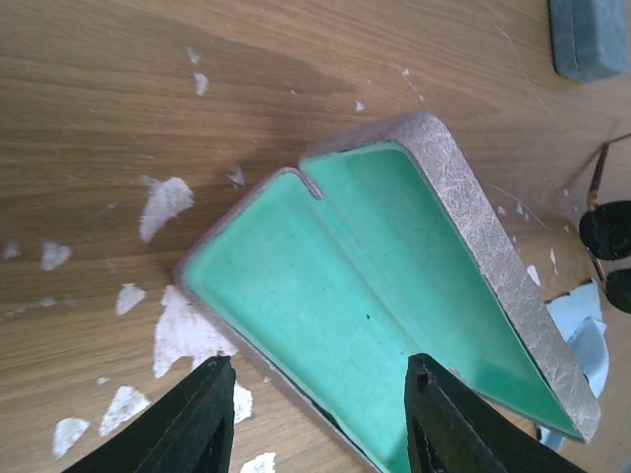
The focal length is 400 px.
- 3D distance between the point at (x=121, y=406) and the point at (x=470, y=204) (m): 0.135
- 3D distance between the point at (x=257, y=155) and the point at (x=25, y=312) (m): 0.101
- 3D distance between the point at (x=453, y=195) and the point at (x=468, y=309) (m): 0.058
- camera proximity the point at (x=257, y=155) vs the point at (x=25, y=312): point at (x=25, y=312)
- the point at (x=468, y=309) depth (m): 0.153
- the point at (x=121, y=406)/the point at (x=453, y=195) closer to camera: point at (x=453, y=195)
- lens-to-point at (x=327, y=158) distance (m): 0.143
